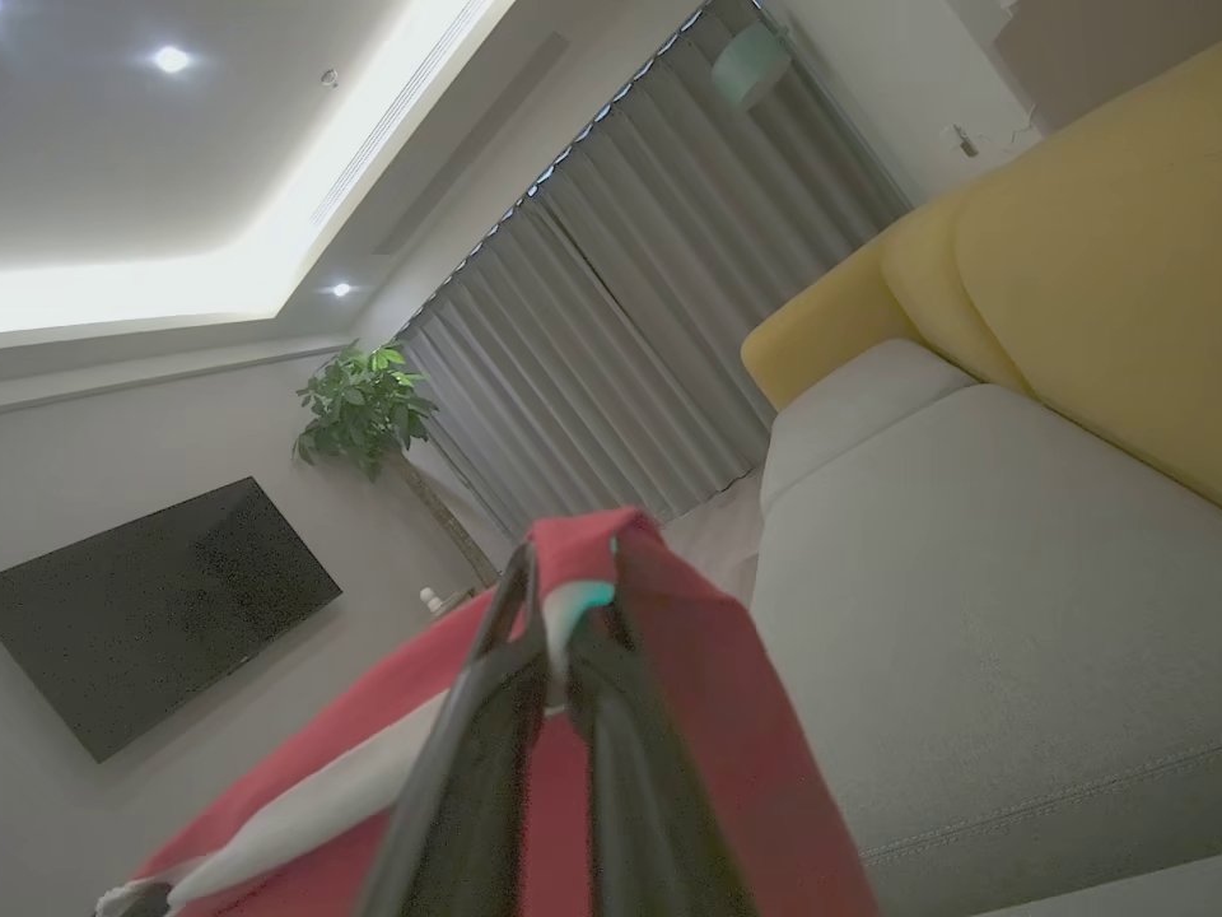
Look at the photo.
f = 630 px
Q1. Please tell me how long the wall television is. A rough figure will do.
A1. 118cm

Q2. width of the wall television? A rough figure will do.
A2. 72cm

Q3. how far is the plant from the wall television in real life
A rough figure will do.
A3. 153cm

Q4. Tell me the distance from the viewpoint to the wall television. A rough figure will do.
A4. 234cm

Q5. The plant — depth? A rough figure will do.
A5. 340cm

